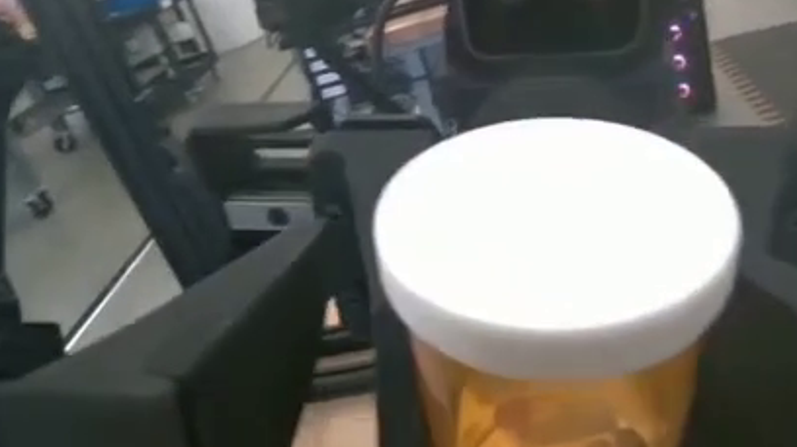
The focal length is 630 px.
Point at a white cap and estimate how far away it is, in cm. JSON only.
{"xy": [557, 229], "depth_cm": 6.8}
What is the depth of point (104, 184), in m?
3.492
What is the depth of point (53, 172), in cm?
398.3
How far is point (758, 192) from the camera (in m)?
0.112
